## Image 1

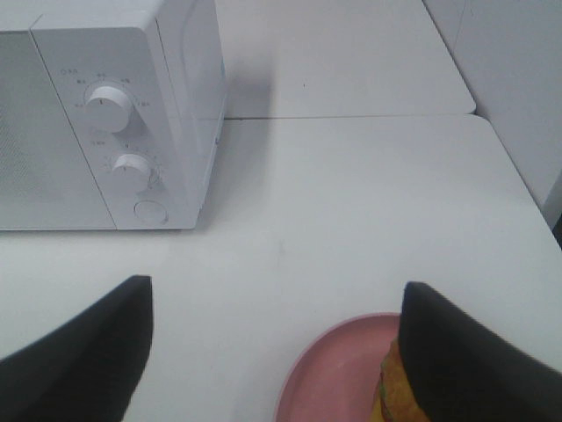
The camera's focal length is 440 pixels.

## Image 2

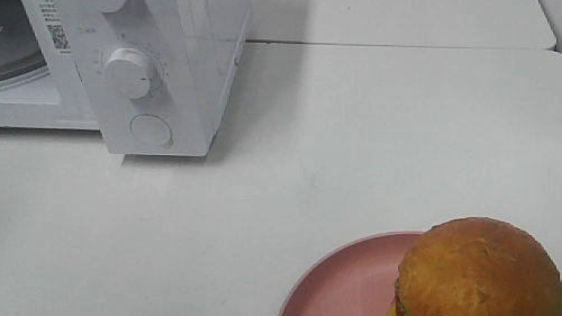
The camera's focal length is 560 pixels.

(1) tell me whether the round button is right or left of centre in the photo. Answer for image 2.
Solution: left
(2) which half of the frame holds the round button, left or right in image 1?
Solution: left
